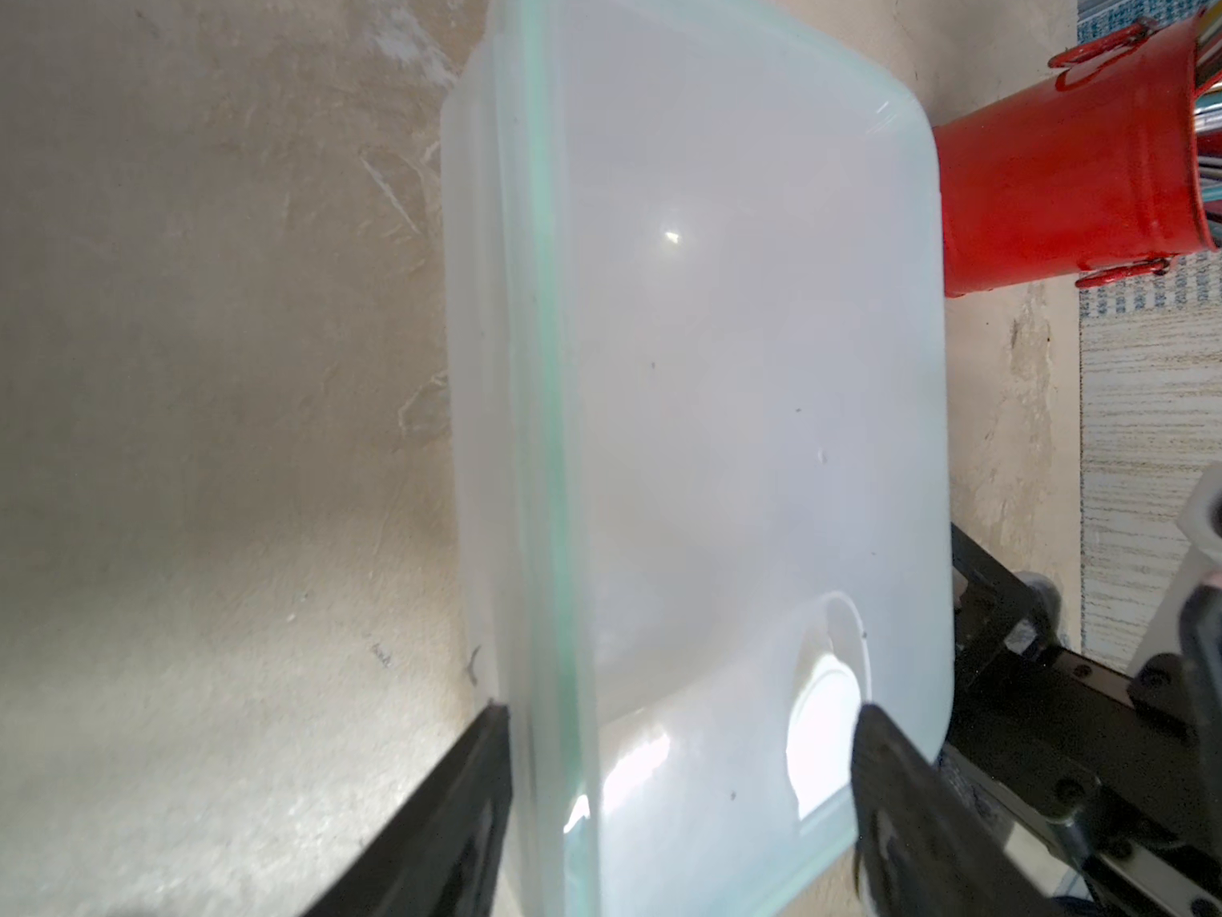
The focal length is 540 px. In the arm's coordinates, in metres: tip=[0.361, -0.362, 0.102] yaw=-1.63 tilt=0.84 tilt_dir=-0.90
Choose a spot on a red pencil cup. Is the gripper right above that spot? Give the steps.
Red pencil cup: at (1072, 164)
Where the gripper would land: (509, 618)
Error right in the image ≈ 0.220 m
Error up in the image ≈ 0.164 m
Image right, in the arm's axes = (cos(yaw), sin(yaw)) = (cos(-1.63), sin(-1.63)) = (-0.059, -0.998)
Image up, in the arm's axes = (-sin(yaw), cos(yaw)) = (0.998, -0.059)
Move = error right · image right + error up · image up = 0.220 · (-0.059, -0.998) + 0.164 · (0.998, -0.059) = (0.151, -0.229) m
New position = tip + move = (0.361, -0.362) + (0.151, -0.229) = (0.512, -0.591) m
Length of the move = √(0.151² + (-0.229)²) = 0.274 m
Lined up (within 0.02 m)? 0.274 ≥ 0.02, so no
